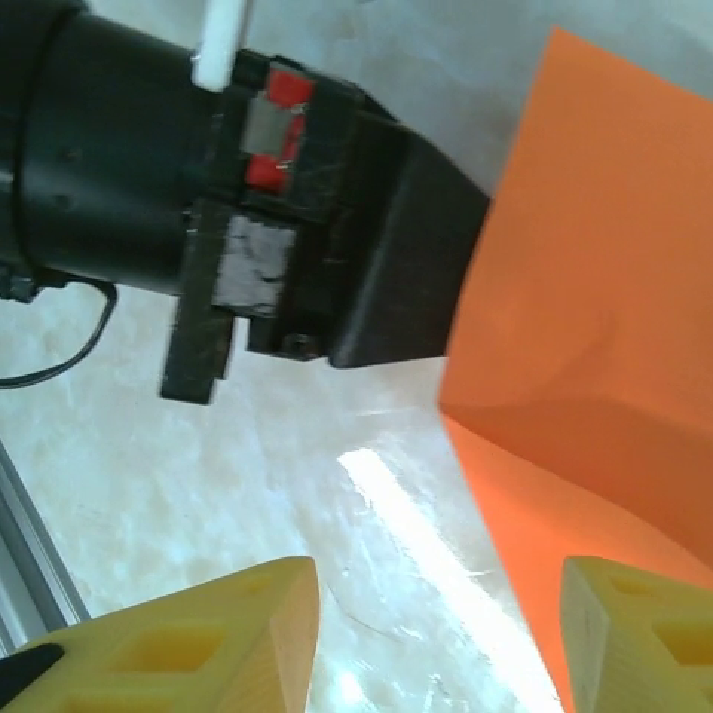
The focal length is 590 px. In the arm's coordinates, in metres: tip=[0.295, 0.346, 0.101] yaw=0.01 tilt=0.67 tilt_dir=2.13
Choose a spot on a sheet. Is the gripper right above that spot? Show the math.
Sheet: pixel (660, 268)
Where the gripper would land: (556, 508)
Offset right in the image ≈ 0.034 m
Offset up in the image ≈ 0.068 m
Image right, in the arm's axes = (cos(yaw), sin(yaw)) = (cos(0.01), sin(0.01)) = (1.000, 0.010)
Image up, in the arm's axes = (-sin(yaw), cos(yaw)) = (-0.010, 1.000)
Move = offset right · image right + offset up · image up = 0.034 · (1.000, 0.010) + 0.068 · (-0.010, 1.000) = (0.033, 0.068) m
Goal = tip + move = (0.295, 0.346) + (0.033, 0.068) = (0.328, 0.414) m
Length of the move = √(0.033² + 0.068²) = 0.076 m
Lined up (within 0.02 m)? 0.076 ≥ 0.02, so no
